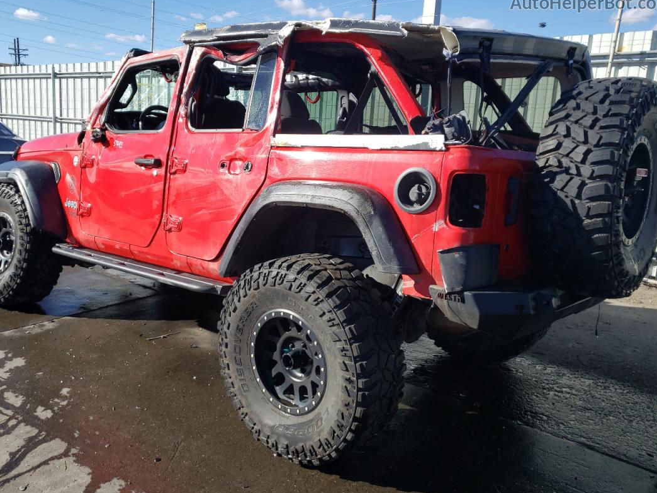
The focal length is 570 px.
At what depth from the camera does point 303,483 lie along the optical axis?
257 cm

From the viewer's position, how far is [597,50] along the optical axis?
713 cm

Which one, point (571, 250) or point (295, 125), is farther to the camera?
point (295, 125)

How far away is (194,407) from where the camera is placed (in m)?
3.22

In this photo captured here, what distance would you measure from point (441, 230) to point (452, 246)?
80 millimetres

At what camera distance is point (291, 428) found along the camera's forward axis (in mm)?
2637

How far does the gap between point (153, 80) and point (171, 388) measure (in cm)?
359

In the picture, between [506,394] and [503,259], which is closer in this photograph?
[503,259]

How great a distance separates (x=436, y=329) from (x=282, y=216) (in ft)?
3.34

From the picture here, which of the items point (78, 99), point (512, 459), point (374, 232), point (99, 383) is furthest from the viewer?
point (78, 99)

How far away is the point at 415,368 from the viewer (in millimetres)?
3979

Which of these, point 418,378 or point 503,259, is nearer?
point 503,259

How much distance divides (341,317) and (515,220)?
35.2 inches

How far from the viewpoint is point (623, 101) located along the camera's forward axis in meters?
2.62

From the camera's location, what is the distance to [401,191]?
2.46m

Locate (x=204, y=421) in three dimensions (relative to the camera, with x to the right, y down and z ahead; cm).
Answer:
(-68, 96, 307)

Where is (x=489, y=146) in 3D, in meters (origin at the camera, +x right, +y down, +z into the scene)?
(0.75, -0.47, 2.68)

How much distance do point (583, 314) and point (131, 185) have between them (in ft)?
13.8

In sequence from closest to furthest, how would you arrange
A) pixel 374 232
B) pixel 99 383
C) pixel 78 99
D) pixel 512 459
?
pixel 374 232
pixel 512 459
pixel 99 383
pixel 78 99

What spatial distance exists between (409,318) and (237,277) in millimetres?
1075

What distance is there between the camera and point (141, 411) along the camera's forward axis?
3127 mm

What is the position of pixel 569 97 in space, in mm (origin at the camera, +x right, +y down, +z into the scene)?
(1149, -709, 2755)

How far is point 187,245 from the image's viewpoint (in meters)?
3.38
